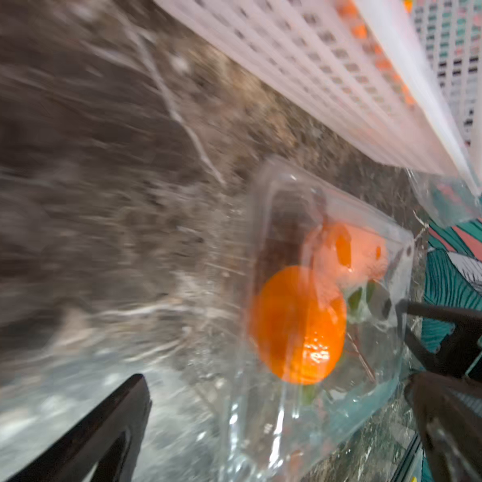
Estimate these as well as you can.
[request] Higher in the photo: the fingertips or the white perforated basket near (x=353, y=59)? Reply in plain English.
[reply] The white perforated basket near (x=353, y=59) is higher in the photo.
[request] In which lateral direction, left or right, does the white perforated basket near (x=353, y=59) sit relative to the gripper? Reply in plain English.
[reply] Going by the photo, right.
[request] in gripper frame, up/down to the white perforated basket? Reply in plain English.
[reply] Nudge it 3.9 inches up.
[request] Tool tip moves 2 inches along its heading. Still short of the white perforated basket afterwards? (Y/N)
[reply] Y.
